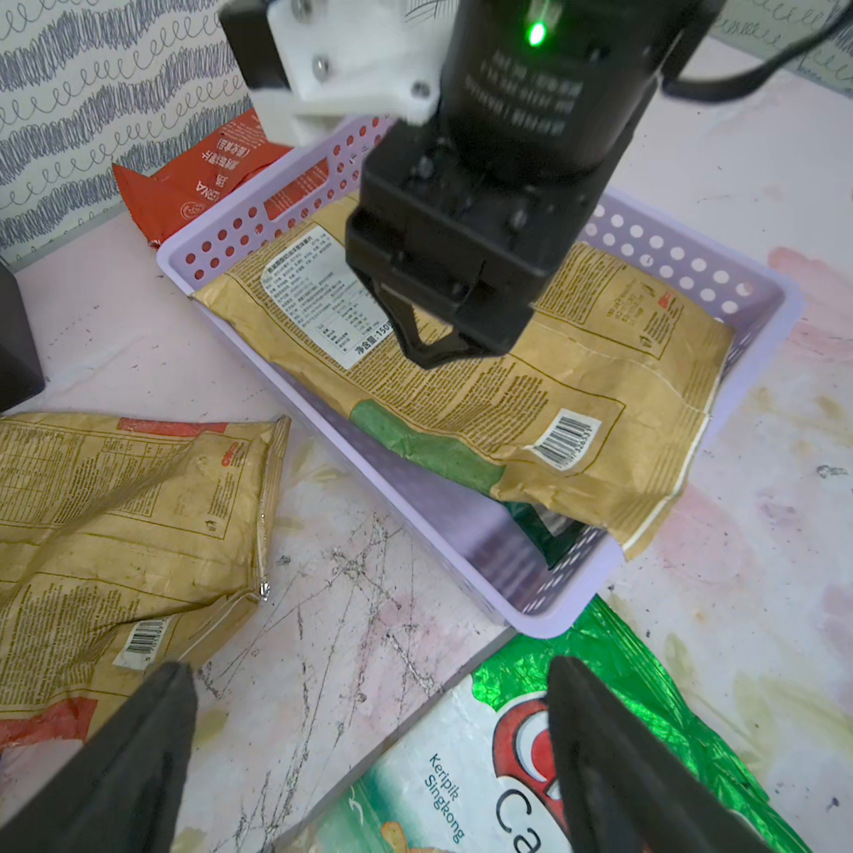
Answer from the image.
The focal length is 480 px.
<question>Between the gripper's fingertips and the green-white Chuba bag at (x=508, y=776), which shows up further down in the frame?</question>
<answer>the green-white Chuba bag at (x=508, y=776)</answer>
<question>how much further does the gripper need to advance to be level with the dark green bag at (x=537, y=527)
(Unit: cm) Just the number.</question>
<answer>18.5</answer>
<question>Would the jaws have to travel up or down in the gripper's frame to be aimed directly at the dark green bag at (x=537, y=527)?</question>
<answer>down</answer>
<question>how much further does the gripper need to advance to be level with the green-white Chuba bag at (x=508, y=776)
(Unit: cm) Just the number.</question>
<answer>8.4</answer>
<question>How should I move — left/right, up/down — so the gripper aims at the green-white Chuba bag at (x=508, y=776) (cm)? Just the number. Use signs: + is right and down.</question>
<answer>+7.3, +18.8</answer>
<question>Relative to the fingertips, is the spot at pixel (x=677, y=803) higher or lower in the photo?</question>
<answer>lower</answer>
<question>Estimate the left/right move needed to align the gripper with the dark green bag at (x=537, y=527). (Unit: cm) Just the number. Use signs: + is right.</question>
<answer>+10.8</answer>
